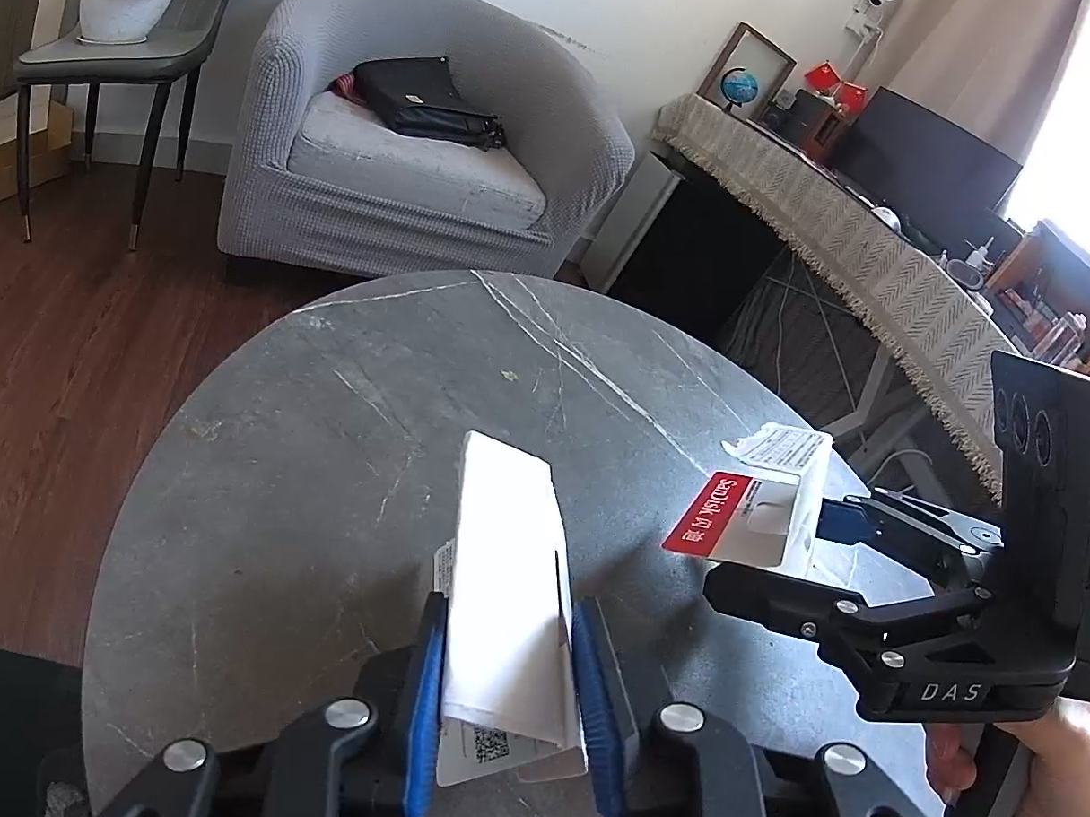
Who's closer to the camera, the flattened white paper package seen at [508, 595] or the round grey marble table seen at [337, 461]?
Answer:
flattened white paper package
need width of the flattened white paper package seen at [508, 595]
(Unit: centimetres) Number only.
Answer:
2.4
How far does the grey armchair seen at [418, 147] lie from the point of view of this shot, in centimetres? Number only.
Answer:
87.5
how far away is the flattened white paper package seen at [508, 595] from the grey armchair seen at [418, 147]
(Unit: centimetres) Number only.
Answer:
99.8
